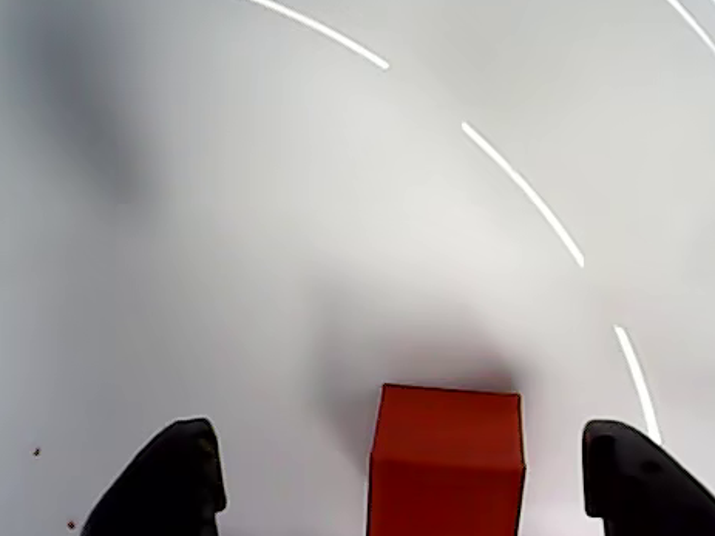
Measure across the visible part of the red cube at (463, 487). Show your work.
Physical size ≈ 2.1 cm
Edges: (370, 481), (521, 492)
Size in pixels = √((521 − 370)² + (492 − 481)²) = 151 px
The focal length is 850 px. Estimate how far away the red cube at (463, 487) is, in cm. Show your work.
Depth = focal length × physical size / size in pixels = 850 × 2.1 / 151 = 11.8 cm
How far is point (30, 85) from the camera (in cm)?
11.9
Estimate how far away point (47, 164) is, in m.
0.12
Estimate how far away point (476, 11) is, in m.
0.12
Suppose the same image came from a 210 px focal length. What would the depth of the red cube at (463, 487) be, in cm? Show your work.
Depth = focal length × physical size / size in pixels = 210 × 2.1 / 151 = 2.9 cm
